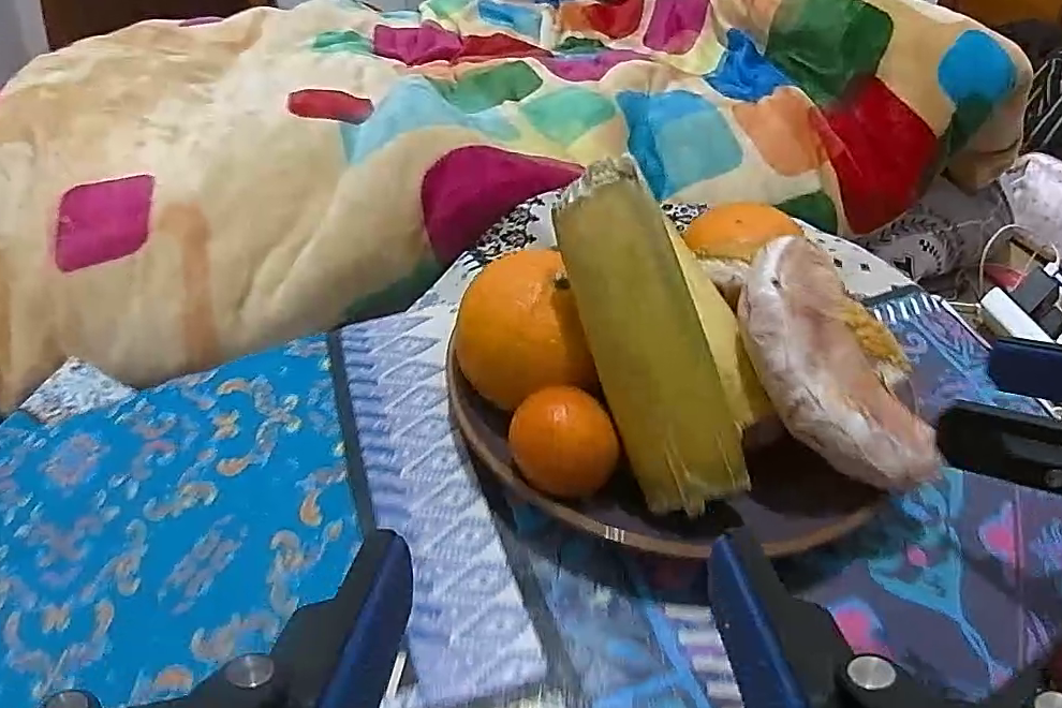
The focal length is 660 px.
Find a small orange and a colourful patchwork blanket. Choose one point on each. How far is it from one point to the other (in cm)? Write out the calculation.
Small orange: pixel (563, 442), depth: about 20.4 cm
Colourful patchwork blanket: pixel (171, 200), depth: about 43.4 cm
Difference in the image plane: about 34.2 cm
Depth difference = 43.4 - 20.4 = 23.0 cm
Distance = sqrt(difference in the image plane^2 + depth difference^2) = sqrt(34.2^2 + 23.0^2) = 41.2 cm
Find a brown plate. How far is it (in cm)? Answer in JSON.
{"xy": [796, 505], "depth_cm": 22.4}
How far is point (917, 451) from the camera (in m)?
0.206
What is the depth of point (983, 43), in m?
0.532
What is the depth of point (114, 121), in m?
0.485
